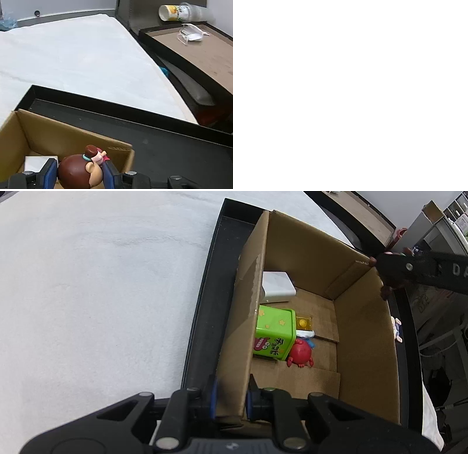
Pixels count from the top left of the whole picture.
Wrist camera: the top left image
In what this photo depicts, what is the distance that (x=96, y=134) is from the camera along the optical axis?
220 mm

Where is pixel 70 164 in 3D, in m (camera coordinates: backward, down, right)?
(-0.122, 0.043, -0.028)

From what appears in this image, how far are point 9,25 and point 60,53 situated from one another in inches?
39.27

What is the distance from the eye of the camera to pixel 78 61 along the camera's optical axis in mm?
471

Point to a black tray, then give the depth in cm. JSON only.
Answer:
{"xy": [186, 152], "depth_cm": 32.9}

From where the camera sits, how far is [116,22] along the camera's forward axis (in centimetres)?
62.2

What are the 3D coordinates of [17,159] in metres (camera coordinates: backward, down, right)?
(-0.250, 0.087, -0.133)

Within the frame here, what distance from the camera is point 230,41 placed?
736 mm

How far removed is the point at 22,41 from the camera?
20.02 inches

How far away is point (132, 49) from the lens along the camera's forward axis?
52.8 cm

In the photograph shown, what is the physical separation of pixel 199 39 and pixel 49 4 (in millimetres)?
1145

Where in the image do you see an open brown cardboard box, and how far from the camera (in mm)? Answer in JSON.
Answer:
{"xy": [6, 142], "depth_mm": 221}

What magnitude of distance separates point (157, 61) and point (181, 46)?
126 mm

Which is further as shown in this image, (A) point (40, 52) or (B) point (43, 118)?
(A) point (40, 52)

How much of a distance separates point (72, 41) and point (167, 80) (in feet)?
0.854

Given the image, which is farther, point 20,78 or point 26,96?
point 20,78

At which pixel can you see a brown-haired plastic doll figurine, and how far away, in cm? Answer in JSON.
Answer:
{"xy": [81, 176], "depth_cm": 11.7}

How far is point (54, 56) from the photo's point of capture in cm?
47.6

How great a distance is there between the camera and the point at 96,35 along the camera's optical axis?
560 mm

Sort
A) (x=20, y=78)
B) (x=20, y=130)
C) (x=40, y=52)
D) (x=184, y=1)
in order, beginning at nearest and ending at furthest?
(x=20, y=130), (x=20, y=78), (x=40, y=52), (x=184, y=1)
